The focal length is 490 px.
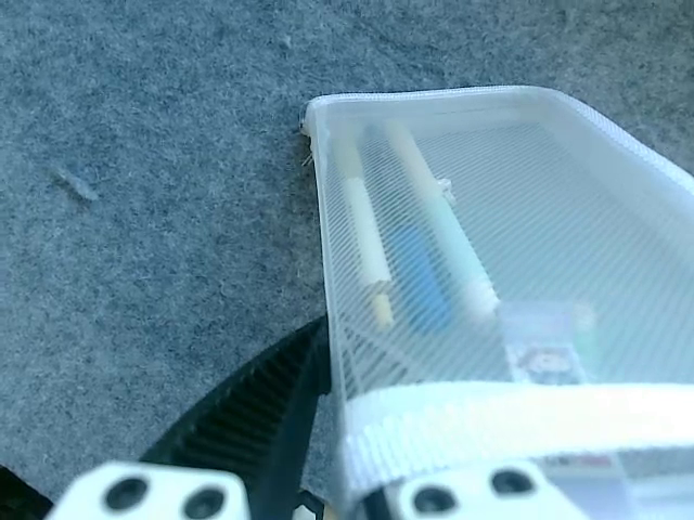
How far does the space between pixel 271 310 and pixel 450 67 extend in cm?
16.5

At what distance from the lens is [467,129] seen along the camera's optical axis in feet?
0.835

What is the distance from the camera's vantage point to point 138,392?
278mm

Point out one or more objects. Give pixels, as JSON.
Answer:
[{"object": "clear mesh pouch", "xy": [521, 217]}]

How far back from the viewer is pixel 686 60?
0.858 ft

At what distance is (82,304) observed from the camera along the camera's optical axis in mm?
275

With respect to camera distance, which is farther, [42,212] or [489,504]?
[42,212]

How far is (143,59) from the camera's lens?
269 millimetres

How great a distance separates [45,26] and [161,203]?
0.367 ft

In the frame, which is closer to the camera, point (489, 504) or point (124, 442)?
point (489, 504)

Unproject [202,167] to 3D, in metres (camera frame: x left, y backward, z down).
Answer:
(0.078, -0.273, -0.050)

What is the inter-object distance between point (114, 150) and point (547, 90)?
238 millimetres

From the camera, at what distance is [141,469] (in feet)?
0.255

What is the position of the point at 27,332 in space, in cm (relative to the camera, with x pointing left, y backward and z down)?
(17.6, -27.5, 4.2)

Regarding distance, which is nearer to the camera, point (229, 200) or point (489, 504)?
point (489, 504)

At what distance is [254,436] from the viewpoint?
93 millimetres

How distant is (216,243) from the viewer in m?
0.276
